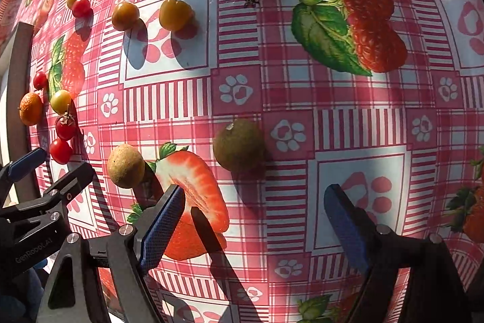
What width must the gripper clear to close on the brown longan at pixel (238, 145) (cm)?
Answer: 2.6 cm
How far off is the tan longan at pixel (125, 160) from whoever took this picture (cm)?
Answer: 10.5 cm
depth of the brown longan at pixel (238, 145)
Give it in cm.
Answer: 9.7 cm
